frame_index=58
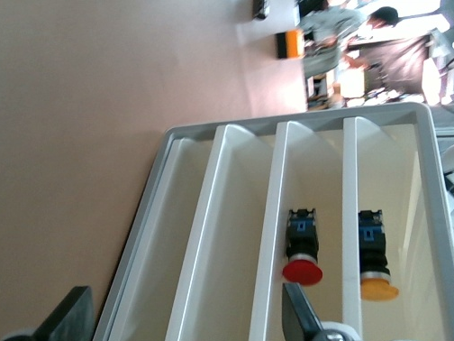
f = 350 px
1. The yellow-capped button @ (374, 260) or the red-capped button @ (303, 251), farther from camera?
the red-capped button
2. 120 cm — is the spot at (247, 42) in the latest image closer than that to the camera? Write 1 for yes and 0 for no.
1
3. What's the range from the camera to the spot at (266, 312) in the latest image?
27 cm
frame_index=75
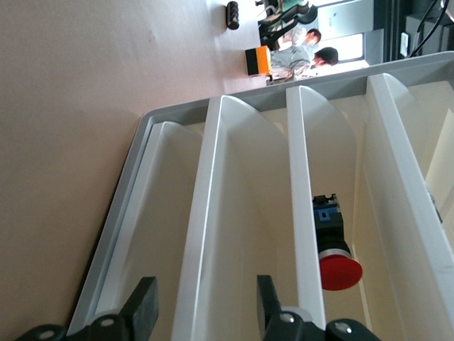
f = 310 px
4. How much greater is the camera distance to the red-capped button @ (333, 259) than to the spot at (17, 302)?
6 cm
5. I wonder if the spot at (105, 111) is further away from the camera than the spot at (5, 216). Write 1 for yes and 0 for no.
1
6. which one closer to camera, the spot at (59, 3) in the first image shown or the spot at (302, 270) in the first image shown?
the spot at (59, 3) in the first image shown
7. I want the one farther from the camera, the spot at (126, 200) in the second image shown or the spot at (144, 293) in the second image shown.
the spot at (126, 200) in the second image shown
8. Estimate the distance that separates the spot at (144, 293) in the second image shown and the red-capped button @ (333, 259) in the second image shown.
14 cm
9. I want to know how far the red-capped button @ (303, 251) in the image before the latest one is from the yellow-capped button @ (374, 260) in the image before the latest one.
7 cm
